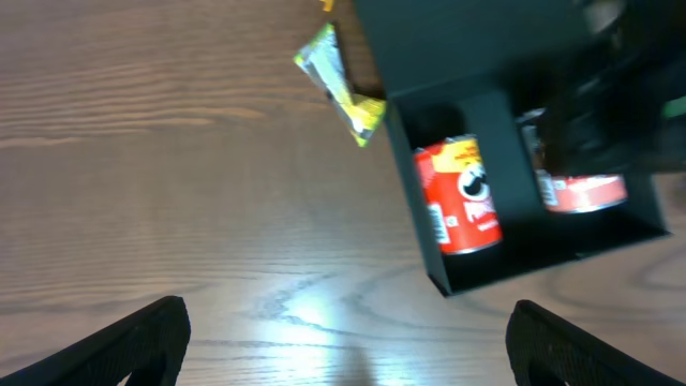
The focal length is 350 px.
### depth from camera for the can at (456, 187)
Give it in centimeters.
30.9 cm

### What's the left-right separation from the fingertips to the can at (456, 187), in centimeters?
9.8 cm right

